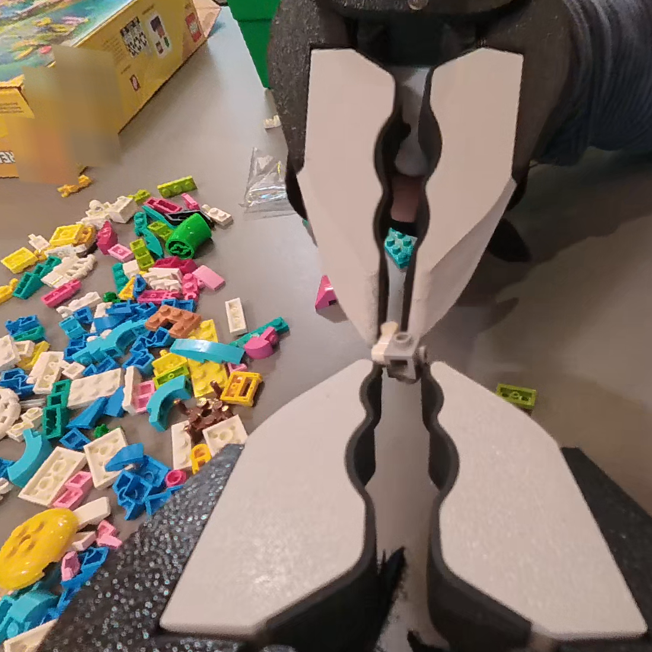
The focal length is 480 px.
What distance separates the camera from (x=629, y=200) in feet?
0.86

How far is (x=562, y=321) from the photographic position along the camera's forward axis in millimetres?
212

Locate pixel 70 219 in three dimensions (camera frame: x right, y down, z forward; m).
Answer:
(-0.166, -0.065, 0.371)

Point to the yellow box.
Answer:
[13, 79]

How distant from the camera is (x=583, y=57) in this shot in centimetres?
23.2

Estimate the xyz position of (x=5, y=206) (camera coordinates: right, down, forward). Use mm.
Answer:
(-223, -78, 404)

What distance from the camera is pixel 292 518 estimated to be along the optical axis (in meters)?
0.08

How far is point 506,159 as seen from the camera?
0.457 ft

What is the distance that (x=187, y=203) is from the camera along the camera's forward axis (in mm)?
345

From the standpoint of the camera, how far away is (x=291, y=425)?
101 millimetres

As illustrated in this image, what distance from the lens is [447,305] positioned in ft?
0.45

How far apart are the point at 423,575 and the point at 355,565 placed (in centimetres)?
10.0

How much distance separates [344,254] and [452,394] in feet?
0.18
